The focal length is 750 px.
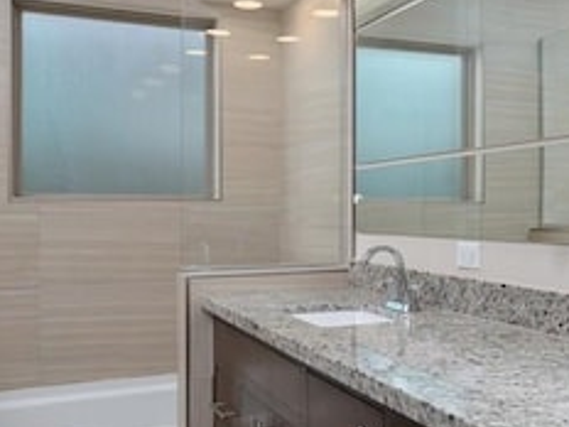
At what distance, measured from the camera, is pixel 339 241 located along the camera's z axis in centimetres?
303

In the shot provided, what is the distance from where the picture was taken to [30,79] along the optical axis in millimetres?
3645

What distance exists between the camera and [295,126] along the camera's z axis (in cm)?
312

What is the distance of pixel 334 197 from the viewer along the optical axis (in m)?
3.06

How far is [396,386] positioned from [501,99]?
1154 mm

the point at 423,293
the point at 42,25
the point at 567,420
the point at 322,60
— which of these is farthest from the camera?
the point at 42,25

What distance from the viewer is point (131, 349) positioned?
370 centimetres

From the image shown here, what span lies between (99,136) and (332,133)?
45.2 inches

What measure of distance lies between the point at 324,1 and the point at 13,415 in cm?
216

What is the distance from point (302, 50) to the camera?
3.11m

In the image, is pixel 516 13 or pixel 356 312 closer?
pixel 516 13

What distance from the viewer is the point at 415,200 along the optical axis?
2593mm

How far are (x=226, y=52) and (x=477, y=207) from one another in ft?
4.22

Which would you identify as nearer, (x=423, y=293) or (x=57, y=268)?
(x=423, y=293)

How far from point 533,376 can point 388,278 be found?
51.2 inches

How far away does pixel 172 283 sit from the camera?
148 inches

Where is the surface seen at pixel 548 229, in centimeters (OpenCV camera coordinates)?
(69, 4, 189)

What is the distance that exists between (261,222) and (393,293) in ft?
2.28

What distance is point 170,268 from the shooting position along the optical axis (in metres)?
3.75

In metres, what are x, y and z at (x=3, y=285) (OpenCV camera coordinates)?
(-1.20, 0.31, 3.57)

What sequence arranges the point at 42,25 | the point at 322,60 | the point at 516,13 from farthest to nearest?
1. the point at 42,25
2. the point at 322,60
3. the point at 516,13

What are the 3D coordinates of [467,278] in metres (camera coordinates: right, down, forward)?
(0.56, 0.20, 2.25)

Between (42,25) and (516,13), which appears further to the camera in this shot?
(42,25)
